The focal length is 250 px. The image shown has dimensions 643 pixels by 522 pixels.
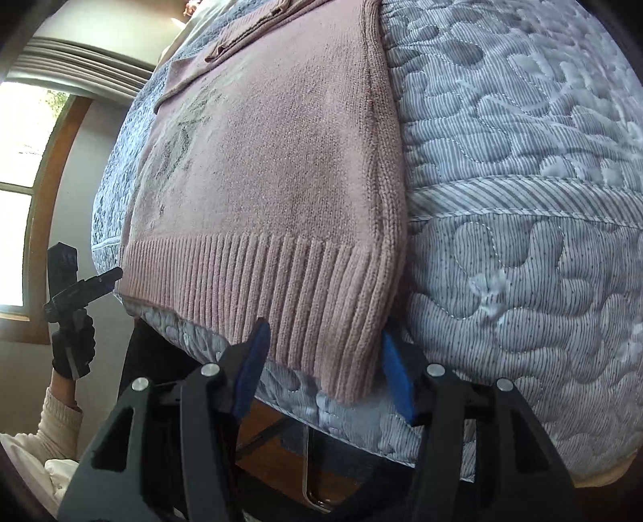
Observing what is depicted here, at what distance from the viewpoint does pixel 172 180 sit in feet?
0.779

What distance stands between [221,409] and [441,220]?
0.363ft

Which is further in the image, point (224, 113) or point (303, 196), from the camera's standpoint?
point (224, 113)

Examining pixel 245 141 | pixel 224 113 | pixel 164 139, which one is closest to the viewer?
pixel 245 141

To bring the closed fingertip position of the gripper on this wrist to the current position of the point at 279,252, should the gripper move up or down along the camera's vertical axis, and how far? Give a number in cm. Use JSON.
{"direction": "up", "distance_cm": 4.3}

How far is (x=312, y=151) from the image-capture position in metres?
0.132

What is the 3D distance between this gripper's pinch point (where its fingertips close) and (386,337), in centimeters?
3.9

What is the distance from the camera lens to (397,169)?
107 millimetres

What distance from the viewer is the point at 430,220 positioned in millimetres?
102

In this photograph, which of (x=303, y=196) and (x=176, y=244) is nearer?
(x=303, y=196)

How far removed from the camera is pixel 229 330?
0.527 ft

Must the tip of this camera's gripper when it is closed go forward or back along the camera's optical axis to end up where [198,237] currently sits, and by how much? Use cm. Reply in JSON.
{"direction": "forward", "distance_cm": 6.0}

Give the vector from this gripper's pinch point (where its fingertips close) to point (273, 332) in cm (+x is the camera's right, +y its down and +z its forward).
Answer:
(-3.0, 0.4, 0.9)

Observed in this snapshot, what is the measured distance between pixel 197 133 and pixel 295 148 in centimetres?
17.0

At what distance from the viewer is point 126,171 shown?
37.5 cm

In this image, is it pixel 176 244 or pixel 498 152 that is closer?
pixel 498 152

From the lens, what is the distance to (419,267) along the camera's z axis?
105mm

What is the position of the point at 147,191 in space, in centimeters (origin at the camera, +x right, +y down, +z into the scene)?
(-23.0, -9.4, 25.6)

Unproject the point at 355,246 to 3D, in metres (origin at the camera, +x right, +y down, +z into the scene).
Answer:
(0.015, -0.008, 0.114)

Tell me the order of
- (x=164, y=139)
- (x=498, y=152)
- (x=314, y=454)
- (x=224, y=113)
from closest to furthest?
(x=498, y=152), (x=224, y=113), (x=164, y=139), (x=314, y=454)

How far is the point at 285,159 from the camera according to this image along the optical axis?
0.143 metres

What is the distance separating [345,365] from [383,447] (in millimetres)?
67

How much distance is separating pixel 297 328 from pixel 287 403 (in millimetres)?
73

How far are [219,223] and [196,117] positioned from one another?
0.180 meters

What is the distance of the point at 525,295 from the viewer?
7.3 centimetres

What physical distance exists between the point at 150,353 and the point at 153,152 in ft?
1.006

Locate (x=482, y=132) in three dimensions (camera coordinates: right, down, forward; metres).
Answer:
(0.073, -0.060, 0.084)
